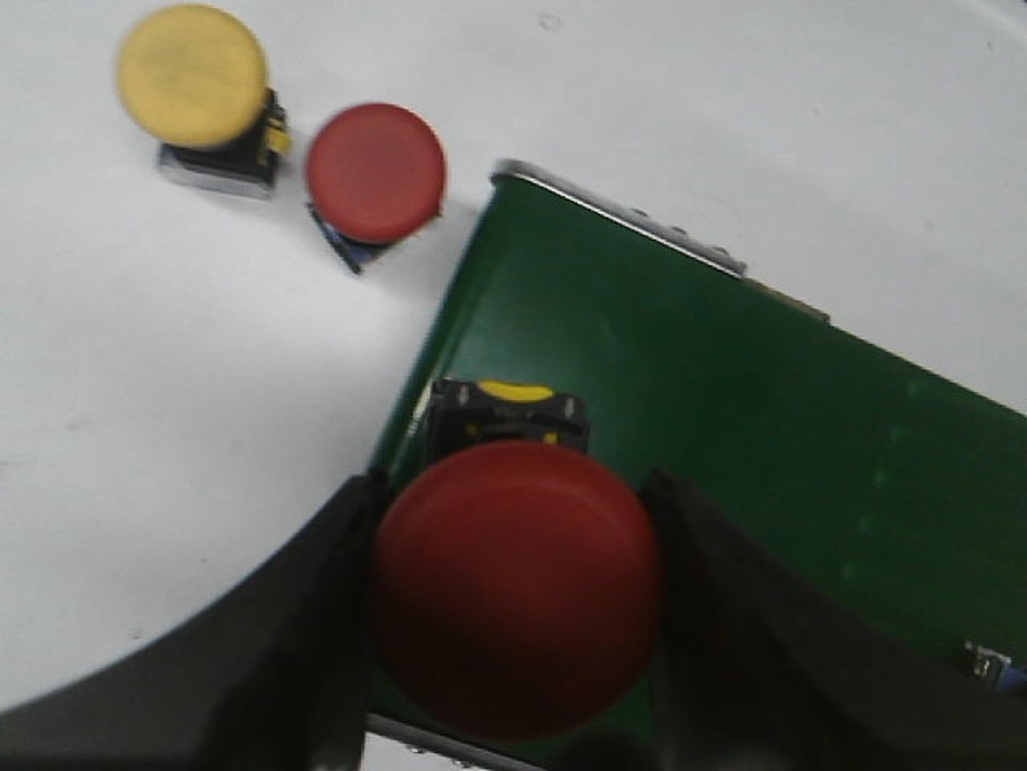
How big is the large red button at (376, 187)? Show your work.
True size: about 3.8 cm
Edges: (376, 103), (376, 243)
Apparent size = 243 - 103 = 140 px
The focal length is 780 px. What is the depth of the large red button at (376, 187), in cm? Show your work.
Depth = focal length * true size / apparent size = 780 * 3.8 / 140 = 21.2 cm
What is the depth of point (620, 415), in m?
0.228
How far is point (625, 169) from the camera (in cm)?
30.7
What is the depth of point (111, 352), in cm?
26.7
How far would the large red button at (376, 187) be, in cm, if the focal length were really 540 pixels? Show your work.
Depth = focal length * true size / apparent size = 540 * 3.8 / 140 = 14.7 cm
